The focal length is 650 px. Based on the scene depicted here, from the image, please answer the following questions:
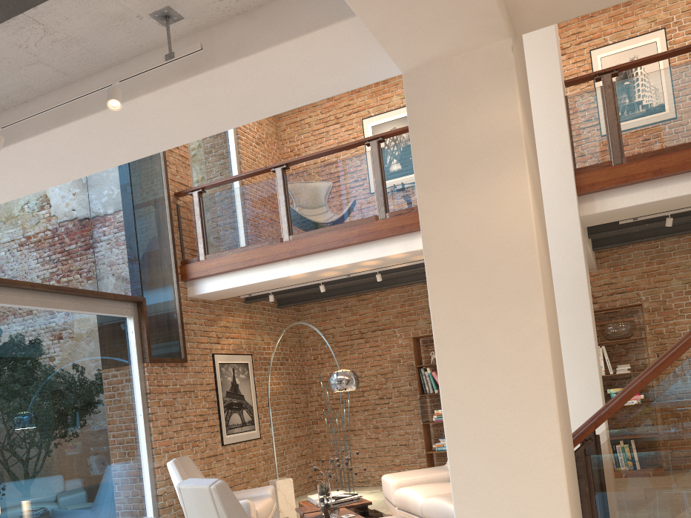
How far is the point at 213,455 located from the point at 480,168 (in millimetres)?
6118

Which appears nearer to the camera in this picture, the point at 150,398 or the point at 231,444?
the point at 150,398

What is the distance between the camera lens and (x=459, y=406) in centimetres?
254

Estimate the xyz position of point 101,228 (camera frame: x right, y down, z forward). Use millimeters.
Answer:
(-2766, -334, 7499)

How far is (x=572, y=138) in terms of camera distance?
20.8 feet

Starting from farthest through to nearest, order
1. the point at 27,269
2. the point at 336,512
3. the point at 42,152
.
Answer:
the point at 27,269, the point at 336,512, the point at 42,152

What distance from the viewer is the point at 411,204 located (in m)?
6.90

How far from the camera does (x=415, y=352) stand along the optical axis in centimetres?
927

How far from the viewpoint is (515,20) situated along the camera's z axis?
281 cm

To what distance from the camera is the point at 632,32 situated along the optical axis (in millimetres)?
9130

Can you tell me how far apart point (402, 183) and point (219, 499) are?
404 centimetres

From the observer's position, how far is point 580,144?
20.7 ft

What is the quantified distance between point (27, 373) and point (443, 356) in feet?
14.8

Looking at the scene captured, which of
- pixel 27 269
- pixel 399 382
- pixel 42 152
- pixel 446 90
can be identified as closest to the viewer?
pixel 446 90

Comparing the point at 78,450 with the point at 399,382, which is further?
the point at 399,382

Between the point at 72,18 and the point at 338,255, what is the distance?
4.64 meters

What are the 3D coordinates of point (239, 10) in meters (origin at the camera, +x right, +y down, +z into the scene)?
(-0.43, -0.99, 2.83)

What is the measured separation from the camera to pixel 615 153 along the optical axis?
613cm

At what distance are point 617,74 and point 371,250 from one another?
2795 millimetres

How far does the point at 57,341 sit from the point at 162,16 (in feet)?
13.8

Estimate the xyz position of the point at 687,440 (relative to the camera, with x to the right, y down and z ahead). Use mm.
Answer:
(1434, 753, 2627)

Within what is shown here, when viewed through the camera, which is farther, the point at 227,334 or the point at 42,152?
the point at 227,334

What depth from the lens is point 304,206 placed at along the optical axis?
7.41 m
